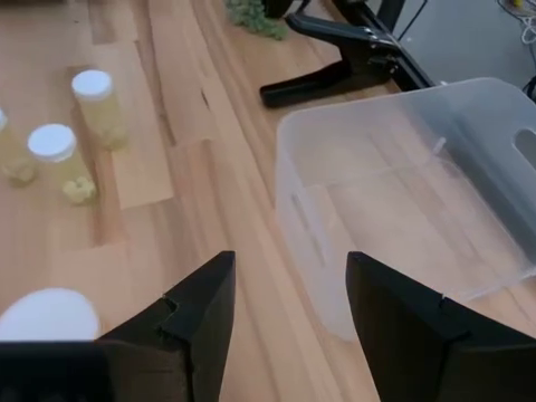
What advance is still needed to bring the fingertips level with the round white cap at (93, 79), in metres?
0.174 metres
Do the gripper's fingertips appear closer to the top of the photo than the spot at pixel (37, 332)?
yes
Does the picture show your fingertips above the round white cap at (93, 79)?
no
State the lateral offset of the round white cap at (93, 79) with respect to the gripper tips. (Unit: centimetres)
left 13.2 centimetres
